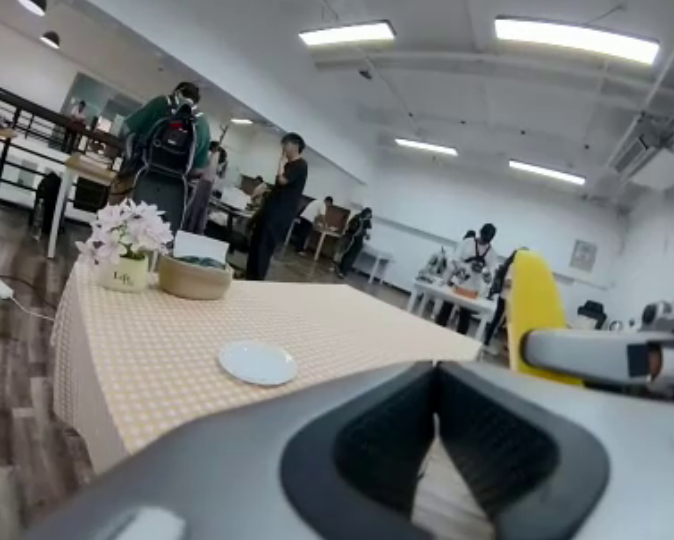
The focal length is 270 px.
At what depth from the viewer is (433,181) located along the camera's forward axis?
5.23m

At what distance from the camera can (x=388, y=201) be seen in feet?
18.92

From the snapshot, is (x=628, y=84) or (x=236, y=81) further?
(x=236, y=81)

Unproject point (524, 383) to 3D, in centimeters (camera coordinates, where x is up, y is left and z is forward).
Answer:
(-4.1, -5.9, 7.4)

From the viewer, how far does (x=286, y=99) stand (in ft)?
12.99

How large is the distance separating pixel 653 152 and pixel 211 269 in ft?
12.77

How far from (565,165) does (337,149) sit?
14.545 ft

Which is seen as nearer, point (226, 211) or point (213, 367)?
point (213, 367)

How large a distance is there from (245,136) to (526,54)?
6.31 metres

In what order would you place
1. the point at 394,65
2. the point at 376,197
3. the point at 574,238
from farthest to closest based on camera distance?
the point at 376,197 → the point at 574,238 → the point at 394,65

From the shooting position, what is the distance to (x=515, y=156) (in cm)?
391.5

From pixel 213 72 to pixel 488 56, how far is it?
3.46 m

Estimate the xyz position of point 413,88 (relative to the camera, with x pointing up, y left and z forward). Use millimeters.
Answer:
(2852, -1053, 3528)

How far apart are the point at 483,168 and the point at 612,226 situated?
2.92 m

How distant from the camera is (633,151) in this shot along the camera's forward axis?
1594 millimetres

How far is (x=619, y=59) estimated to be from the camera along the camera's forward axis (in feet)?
3.84

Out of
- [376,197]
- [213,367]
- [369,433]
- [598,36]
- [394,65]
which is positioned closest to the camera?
[369,433]

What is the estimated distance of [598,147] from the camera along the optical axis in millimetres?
2448

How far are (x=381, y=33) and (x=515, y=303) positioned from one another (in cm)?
275.4

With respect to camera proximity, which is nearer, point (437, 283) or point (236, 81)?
point (437, 283)

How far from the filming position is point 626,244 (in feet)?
9.87

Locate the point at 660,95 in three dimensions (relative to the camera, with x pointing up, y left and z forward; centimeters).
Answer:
(175.1, -319.2, 106.6)

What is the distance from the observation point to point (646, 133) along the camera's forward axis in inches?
58.19
